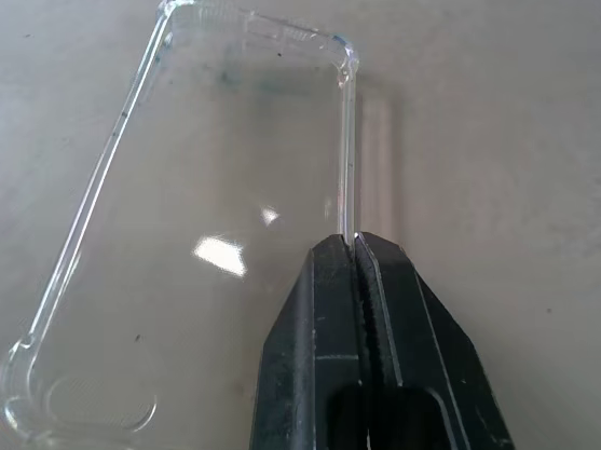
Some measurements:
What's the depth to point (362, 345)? Roughly 0.064 meters
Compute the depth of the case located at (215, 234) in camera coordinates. Roughly 0.108 meters
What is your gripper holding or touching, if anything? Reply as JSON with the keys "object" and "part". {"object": "clear plastic case", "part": "right side edge"}
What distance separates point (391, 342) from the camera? Roughly 0.062 meters
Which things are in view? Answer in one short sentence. I can see a clear plastic case, a grey-beige surface and my black gripper jaws.
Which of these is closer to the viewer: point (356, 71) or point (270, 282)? Point (270, 282)
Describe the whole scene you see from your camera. A clear, shallow plastic piece with rounded corners, which looks like a phone case, lies on a plain grey-beige surface. My black gripper jaws reach in from the bottom of the view, with their tips at the right edge of the clear piece. Bright light reflects off the shiny plastic.
